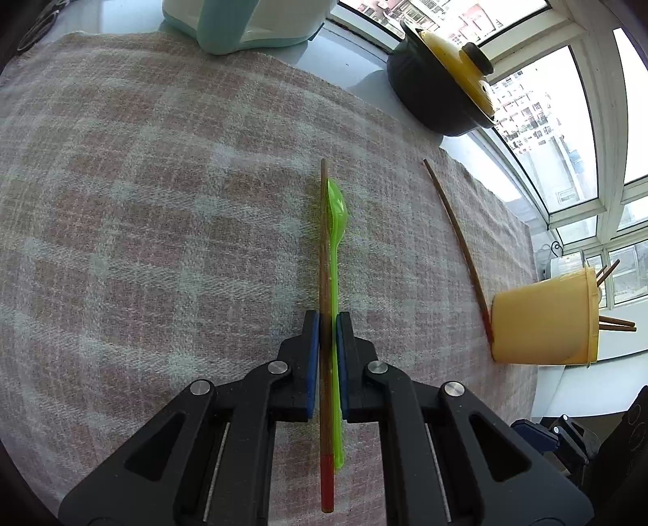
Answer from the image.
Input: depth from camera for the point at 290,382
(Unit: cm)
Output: 7.4
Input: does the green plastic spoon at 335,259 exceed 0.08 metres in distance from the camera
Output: yes
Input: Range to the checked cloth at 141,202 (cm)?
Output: 9.7
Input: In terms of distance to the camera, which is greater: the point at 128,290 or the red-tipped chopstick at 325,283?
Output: red-tipped chopstick at 325,283
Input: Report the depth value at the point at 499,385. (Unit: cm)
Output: 24.4
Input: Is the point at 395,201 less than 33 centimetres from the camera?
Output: yes
